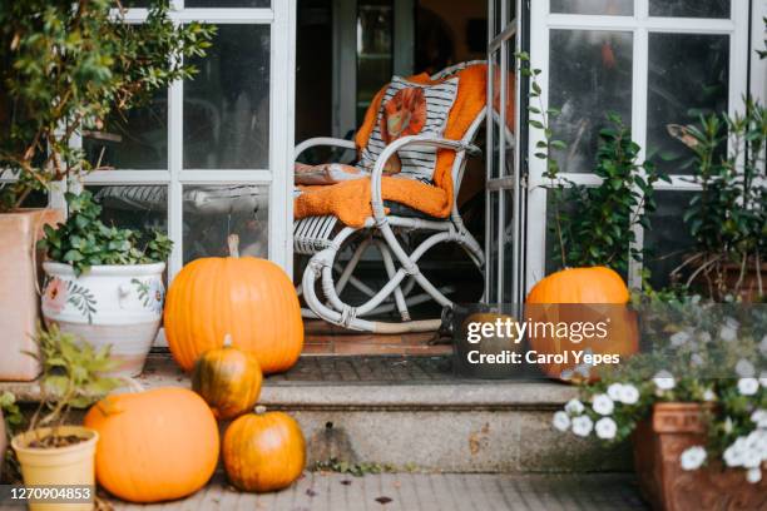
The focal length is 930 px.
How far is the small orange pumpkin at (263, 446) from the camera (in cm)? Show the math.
Opposite edges: (221, 451), (306, 451)
Physical size ≈ 22.8 cm
Apparent size = 306 - 221 = 85 px
Depth = focal length · physical size / apparent size = 930 · 22.8 / 85 = 249.5 cm
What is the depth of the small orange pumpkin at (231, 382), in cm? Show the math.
Opposite edges: (205, 351), (253, 407)
Physical size ≈ 20.3 cm
Apparent size = √((253 - 205)² + (407 - 351)²) = 74 px
Depth = focal length · physical size / apparent size = 930 · 20.3 / 74 = 255.1 cm
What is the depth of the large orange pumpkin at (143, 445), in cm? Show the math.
Opposite edges: (83, 424), (218, 425)
Physical size ≈ 34.9 cm
Apparent size = √((218 - 83)² + (425 - 424)²) = 135 px
Depth = focal length · physical size / apparent size = 930 · 34.9 / 135 = 240.4 cm
